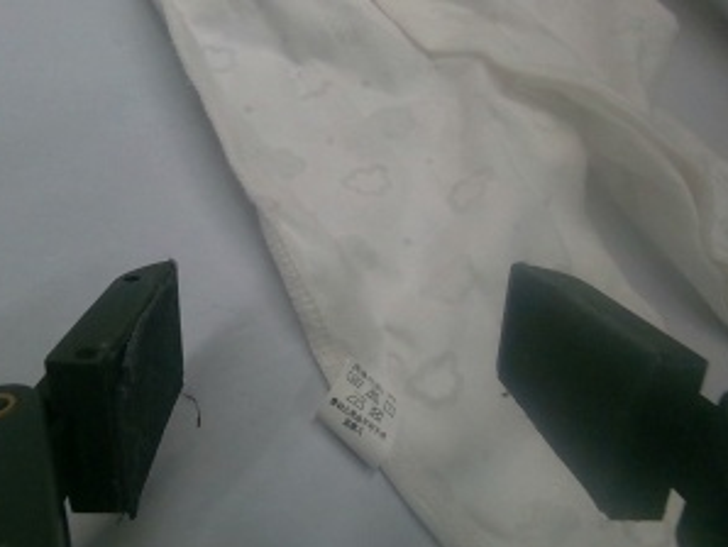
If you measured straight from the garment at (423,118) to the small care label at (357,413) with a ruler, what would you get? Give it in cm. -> 12
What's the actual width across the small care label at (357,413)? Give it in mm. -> 20
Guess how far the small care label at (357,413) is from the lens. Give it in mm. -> 132
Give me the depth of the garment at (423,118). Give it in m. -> 0.20
